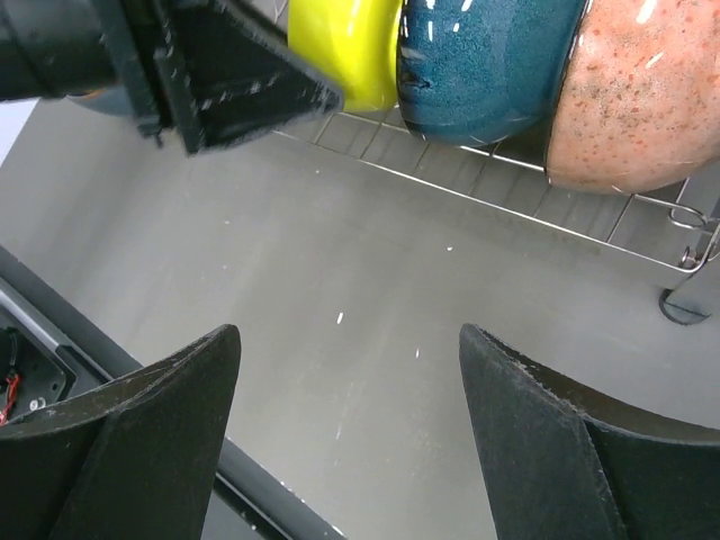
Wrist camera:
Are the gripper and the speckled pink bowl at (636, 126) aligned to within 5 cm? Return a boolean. false
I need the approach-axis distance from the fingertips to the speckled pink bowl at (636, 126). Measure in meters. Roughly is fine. ~0.05 m
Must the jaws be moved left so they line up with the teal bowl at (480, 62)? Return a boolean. false
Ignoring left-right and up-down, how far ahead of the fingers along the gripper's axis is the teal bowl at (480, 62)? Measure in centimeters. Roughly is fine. ~10 cm
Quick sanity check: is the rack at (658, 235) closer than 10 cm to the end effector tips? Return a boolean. false
